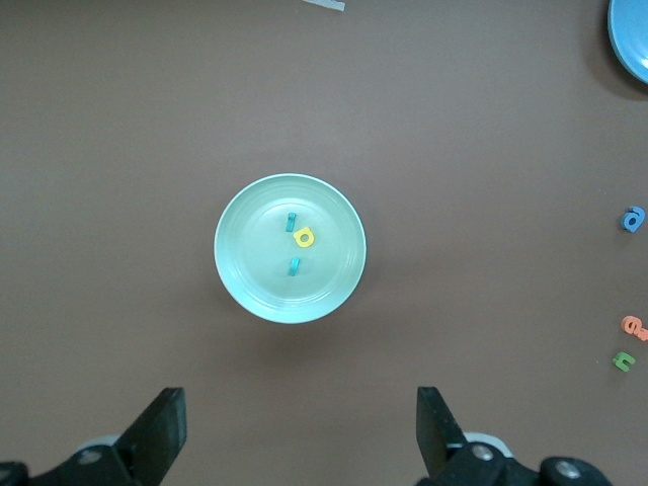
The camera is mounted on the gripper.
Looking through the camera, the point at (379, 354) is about 22.1 in away.
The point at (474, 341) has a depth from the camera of 22.2 in.
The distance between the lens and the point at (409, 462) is 23.0 in.
